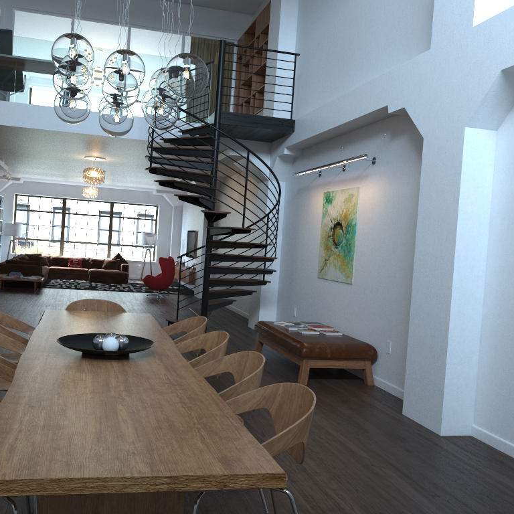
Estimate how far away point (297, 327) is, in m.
7.36
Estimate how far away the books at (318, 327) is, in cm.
749.5
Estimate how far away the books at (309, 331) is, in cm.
713.4
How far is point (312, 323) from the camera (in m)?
7.79
